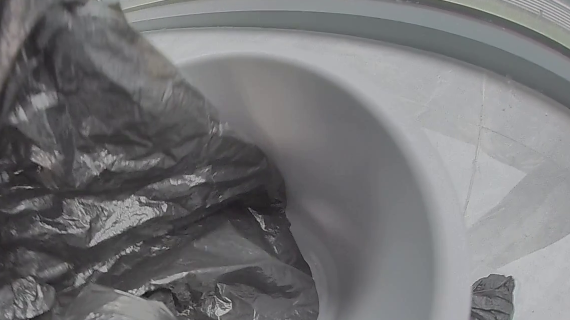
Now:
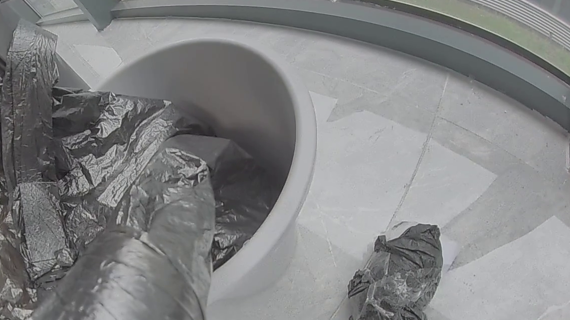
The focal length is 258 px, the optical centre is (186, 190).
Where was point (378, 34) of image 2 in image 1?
[405, 33]
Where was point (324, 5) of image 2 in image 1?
[339, 3]
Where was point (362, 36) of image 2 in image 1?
[385, 36]
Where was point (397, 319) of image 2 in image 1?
out of view
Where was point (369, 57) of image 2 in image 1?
[398, 60]
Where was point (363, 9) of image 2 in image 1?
[383, 5]
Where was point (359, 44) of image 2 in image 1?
[384, 46]
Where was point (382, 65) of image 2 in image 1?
[413, 69]
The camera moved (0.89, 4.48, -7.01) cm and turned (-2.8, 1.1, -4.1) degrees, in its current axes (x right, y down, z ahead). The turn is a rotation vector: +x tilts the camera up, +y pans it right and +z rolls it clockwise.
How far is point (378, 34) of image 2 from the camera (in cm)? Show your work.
Match in image 1: (405, 33)
Lens distortion: too large to triangulate
Estimated depth ≈ 35.3 cm
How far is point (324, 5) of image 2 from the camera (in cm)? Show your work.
Match in image 1: (339, 3)
Lens distortion: too large to triangulate
Estimated depth ≈ 41.0 cm
